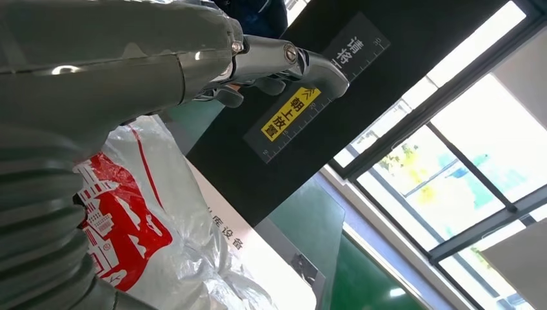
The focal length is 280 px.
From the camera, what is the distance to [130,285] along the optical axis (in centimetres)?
18.4
